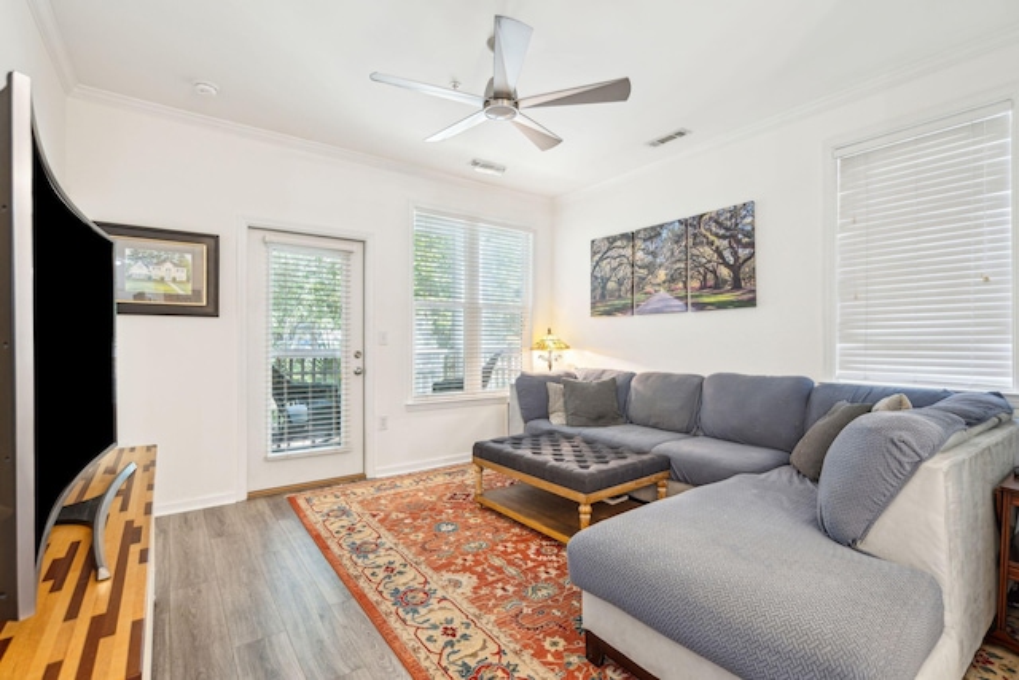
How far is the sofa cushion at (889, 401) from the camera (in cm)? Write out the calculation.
Edge pixels: (872, 407), (912, 404)
True size ≈ 19.3 cm
Apparent size = √((912 - 872)² + (407 - 404)²) = 40 px
Focal length ≈ 490 px
Distance from the camera = focal length × true size / apparent size = 490 × 19.3 / 40 = 236.4 cm
